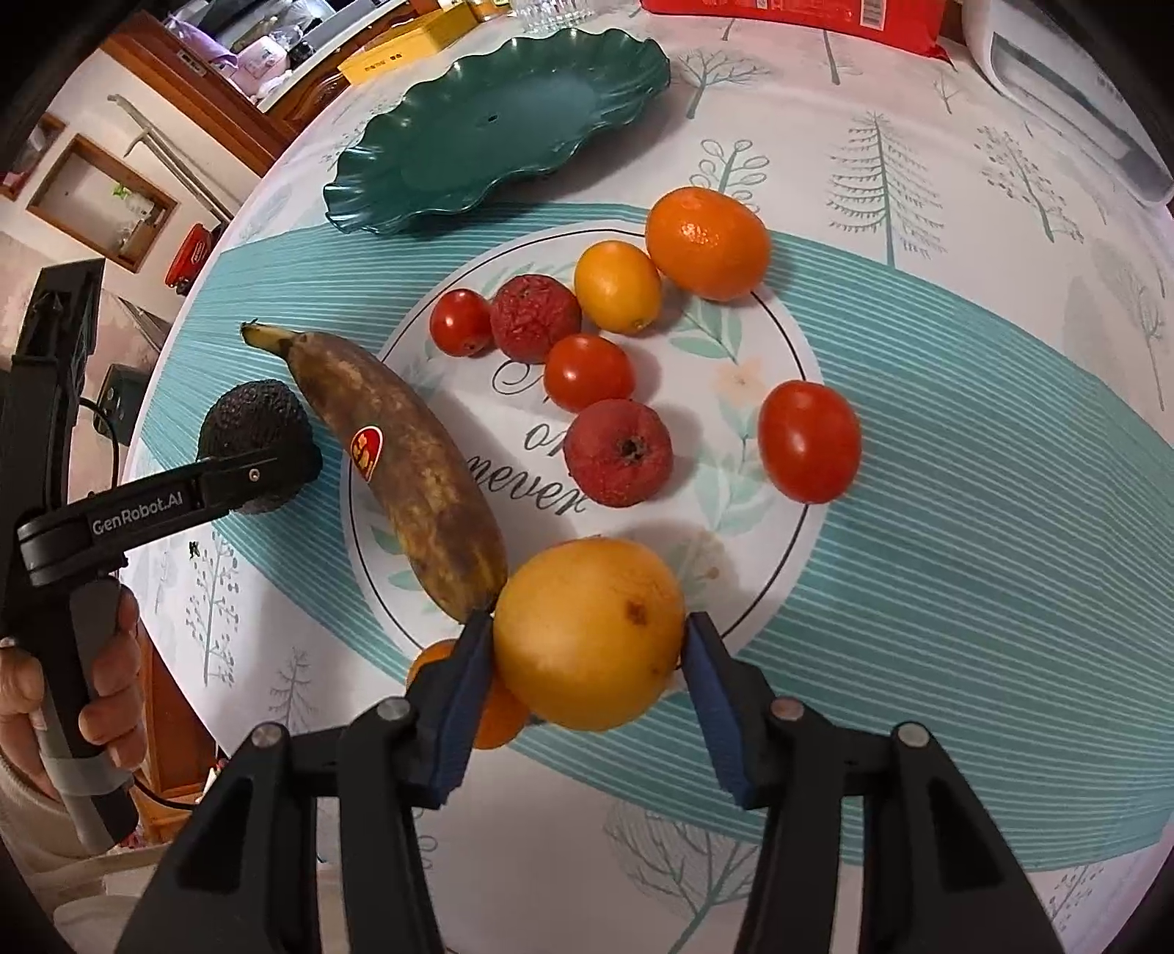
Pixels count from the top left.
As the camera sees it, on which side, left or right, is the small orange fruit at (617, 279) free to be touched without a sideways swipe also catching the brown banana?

Right.

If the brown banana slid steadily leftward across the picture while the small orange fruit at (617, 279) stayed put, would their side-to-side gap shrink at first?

No.

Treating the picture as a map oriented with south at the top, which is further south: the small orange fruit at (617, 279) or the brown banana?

The small orange fruit.

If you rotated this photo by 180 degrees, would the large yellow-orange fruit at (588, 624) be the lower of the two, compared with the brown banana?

No.

